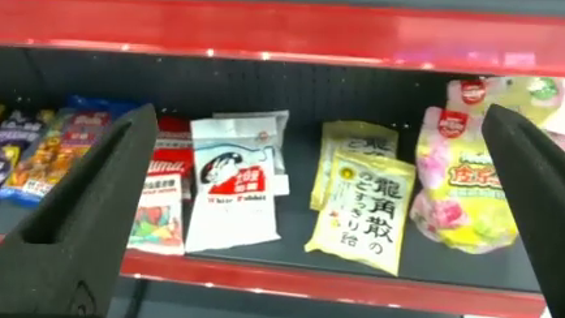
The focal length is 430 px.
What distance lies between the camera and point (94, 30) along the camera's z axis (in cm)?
31.3

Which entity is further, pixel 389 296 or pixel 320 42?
pixel 389 296

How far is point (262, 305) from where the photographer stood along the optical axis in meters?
1.00

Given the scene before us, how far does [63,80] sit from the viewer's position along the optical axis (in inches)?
32.21

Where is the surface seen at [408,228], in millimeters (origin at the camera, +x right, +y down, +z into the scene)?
(192, 105, 661)

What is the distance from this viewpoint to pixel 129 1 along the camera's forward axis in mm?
300

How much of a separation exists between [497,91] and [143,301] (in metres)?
0.86

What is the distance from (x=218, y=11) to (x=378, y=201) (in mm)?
451

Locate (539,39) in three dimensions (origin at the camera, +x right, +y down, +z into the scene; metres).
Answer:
(0.171, -0.079, 0.279)

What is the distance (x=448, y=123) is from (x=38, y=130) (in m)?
0.71

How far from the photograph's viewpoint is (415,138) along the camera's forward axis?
75.6 cm

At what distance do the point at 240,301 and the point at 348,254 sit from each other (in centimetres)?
46.8

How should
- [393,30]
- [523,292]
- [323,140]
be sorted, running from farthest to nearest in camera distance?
[323,140], [523,292], [393,30]

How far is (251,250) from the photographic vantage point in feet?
2.10

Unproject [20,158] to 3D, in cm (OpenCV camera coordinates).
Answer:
(-45.9, -0.2, 76.1)

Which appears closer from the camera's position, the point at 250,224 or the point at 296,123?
the point at 250,224

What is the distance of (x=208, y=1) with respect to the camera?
294mm

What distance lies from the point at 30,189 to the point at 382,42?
62.1 centimetres

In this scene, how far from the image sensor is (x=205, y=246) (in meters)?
0.64

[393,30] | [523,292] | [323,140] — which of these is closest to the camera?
[393,30]

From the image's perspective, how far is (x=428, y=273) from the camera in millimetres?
620

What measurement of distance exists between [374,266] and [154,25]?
0.45 meters

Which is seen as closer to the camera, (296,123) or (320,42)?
(320,42)
